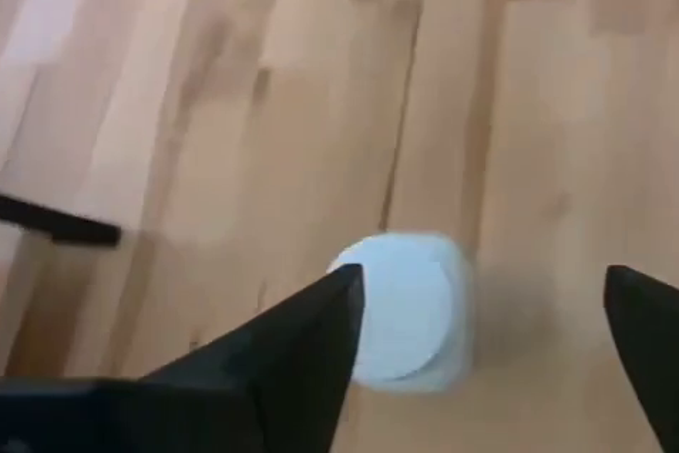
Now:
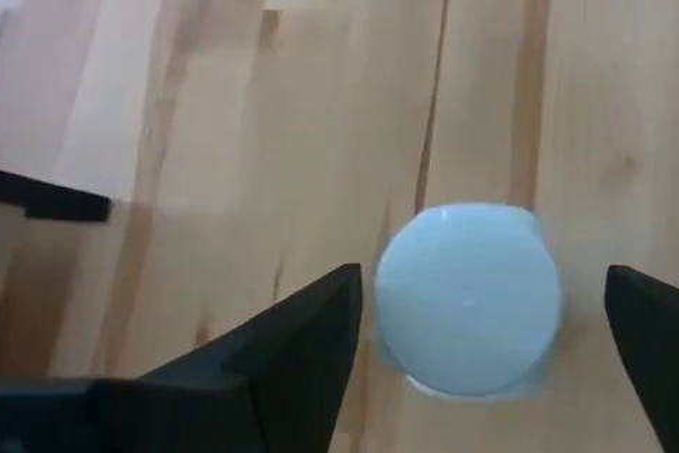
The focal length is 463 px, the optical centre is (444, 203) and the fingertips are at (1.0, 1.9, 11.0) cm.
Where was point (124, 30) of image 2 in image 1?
[141, 82]
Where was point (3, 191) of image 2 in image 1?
[28, 217]
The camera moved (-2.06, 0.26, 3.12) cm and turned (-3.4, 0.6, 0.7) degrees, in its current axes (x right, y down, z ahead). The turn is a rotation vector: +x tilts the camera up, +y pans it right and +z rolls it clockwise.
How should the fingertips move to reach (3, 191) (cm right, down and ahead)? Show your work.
Same point in image 1: (28, 217)
Lens distortion: small, but the parallax is too slight for a reliable depth
Estimated depth ≈ 15.9 cm
Right of the camera ≈ -15.4 cm
Down from the camera ≈ -0.4 cm
Offset = (right, down, depth) - fingertips = (-15.4, -0.4, 15.9) - (1.0, 1.9, 11.0) = (-16.4, -2.3, 4.9) cm
Between the fingers? no
